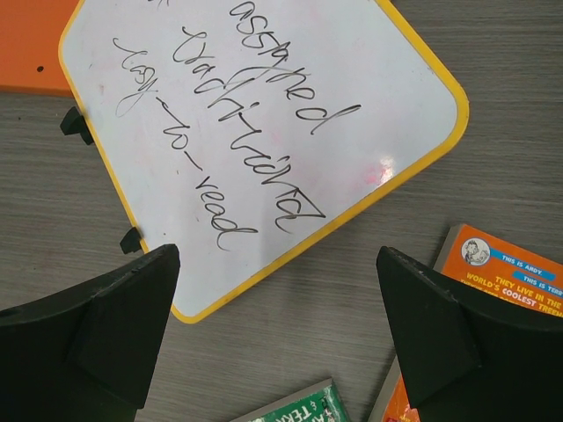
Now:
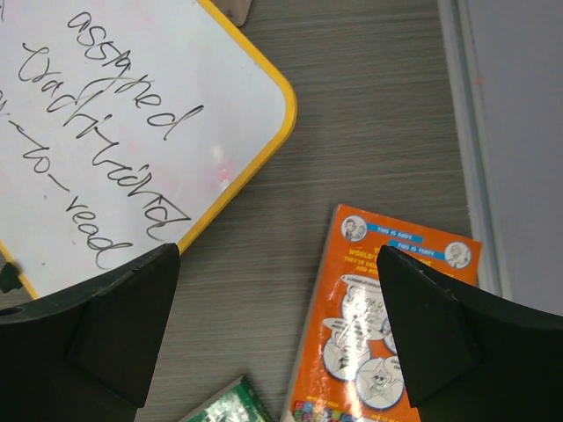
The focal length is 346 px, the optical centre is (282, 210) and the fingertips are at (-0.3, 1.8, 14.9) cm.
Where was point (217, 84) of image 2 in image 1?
[380, 85]
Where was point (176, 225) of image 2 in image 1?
[308, 220]
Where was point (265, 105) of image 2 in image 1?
[432, 112]
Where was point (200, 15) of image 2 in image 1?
[374, 13]
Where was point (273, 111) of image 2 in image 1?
[441, 119]
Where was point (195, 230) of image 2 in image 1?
[328, 228]
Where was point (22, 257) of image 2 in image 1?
[145, 224]
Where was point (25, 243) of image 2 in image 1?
[151, 212]
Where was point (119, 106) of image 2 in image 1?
[268, 95]
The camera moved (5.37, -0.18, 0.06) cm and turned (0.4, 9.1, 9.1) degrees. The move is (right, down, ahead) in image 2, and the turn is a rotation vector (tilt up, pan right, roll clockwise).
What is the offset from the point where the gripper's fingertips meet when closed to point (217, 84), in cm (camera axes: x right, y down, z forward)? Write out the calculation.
Match in image 1: (380, 85)
Lens distortion: small
With the camera's turn undone = (380, 85) rotated by (-0.4, -9.1, -9.1) degrees = (303, 82)
Parallax in x = 303 - 217 = 86 px
Pixels from centre = 303 - 282 = 21 px
Depth = (focal length * move right - pixels from centre * move ahead) / parallax = (346 * 5.37 - 21 * 0.06) / 86 = (1858.02 - 1.26) / 86 = 1856.76 / 86 = 21.6 cm
Right of the camera = (x - centre x) * depth / focal length = (217 - 282) * 21.6 / 346 = -4.1 cm
Down from the camera = (y - centre y) * depth / focal length = (84 - 210) * 21.6 / 346 = -7.9 cm
Offset = (right, down, depth) - fingertips = (-4.1, -7.9, 21.6) - (-0.3, 1.8, 14.9) = (-3.8, -9.7, 6.7) cm
Between the fingers? no
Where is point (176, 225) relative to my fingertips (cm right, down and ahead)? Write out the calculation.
Match in image 1: (308, 220)
Lens distortion: small
With the camera's turn undone = (308, 220) rotated by (-0.4, -9.1, -9.1) degrees = (255, 223)
Parallax in x = 255 - 176 = 79 px
Pixels from centre = 255 - 282 = -27 px
Depth = (focal length * move right - pixels from centre * move ahead) / parallax = (346 * 5.37 - (-27) * 0.06) / 79 = (1858.02 - (-1.62)) / 79 = 1859.64 / 79 = 23.5 cm
Right of the camera = (x - centre x) * depth / focal length = (176 - 282) * 23.5 / 346 = -7.2 cm
Down from the camera = (y - centre y) * depth / focal length = (225 - 210) * 23.5 / 346 = 1.0 cm
Offset = (right, down, depth) - fingertips = (-7.2, 1.0, 23.5) - (-0.3, 1.8, 14.9) = (-6.9, -0.8, 8.6) cm
Between the fingers? no
